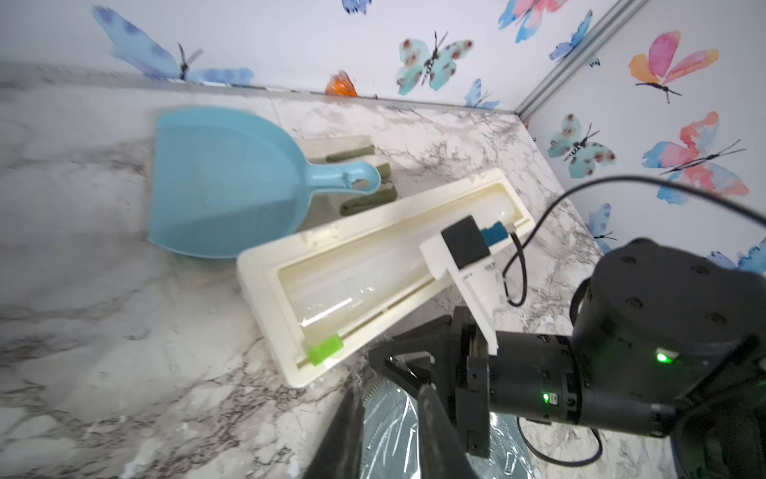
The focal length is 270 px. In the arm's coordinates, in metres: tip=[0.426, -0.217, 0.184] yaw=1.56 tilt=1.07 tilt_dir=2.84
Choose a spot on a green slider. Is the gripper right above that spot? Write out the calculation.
Green slider: pixel (327, 349)
Where the gripper would land: (294, 405)
Error right in the picture ≈ 0.003 m
Error up in the picture ≈ 0.030 m
Picture right, in the arm's axes = (cos(yaw), sin(yaw)) = (cos(1.56), sin(1.56)) = (0.011, 1.000)
Picture up, in the arm's axes = (-sin(yaw), cos(yaw)) = (-1.000, 0.011)
Move = error right × picture right + error up × picture up = 0.003 × (0.011, 1.000) + 0.030 × (-1.000, 0.011) = (-0.030, 0.003) m
Goal = tip + move = (0.426, -0.217) + (-0.030, 0.003) = (0.396, -0.214) m
Distance to move = √((-0.030)² + 0.003²) = 0.030 m
Lined up (within 0.02 m)? 0.030 ≥ 0.02, so no
